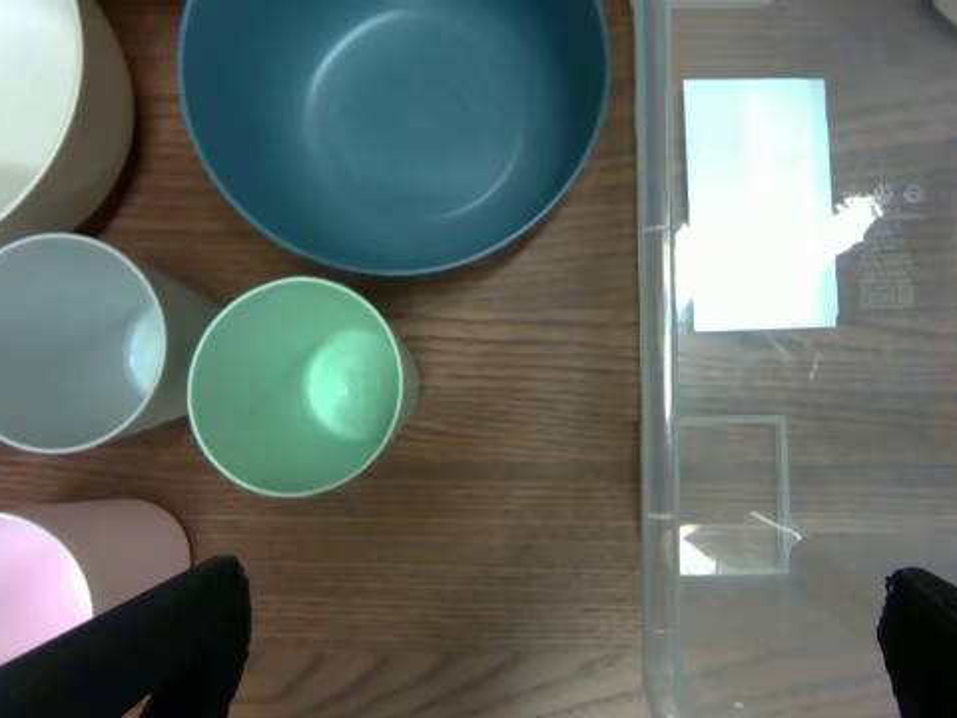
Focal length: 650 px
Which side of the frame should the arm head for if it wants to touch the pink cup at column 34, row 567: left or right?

left

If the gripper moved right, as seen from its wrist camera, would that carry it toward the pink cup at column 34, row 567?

no

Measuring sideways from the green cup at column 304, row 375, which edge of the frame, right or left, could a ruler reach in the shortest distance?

left

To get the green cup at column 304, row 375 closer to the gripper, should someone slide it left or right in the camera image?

right

